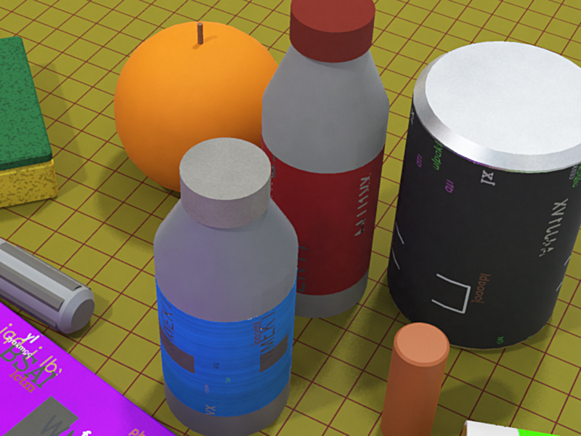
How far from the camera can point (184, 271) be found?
373mm

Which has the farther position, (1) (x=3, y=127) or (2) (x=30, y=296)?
(1) (x=3, y=127)

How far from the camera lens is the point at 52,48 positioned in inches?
23.69

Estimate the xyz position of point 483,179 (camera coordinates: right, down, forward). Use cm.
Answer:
(6.9, -1.4, 39.6)

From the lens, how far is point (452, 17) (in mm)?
635

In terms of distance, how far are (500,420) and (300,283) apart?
0.320 ft

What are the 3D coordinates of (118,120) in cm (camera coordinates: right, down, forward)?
(-7.7, -4.4, 49.6)

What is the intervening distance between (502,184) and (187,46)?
16.3 centimetres

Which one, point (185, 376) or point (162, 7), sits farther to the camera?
point (162, 7)

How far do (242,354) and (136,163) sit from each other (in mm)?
140

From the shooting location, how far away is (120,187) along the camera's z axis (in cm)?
52.8

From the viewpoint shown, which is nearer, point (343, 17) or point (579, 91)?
point (343, 17)

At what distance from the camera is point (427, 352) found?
39.6 centimetres

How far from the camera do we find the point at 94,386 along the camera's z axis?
41.6 centimetres

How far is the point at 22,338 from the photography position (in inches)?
16.96

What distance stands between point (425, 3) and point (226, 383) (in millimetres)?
318

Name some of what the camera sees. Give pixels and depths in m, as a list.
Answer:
- bottle [226, 292]: 0.372 m

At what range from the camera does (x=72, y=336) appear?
46.4cm
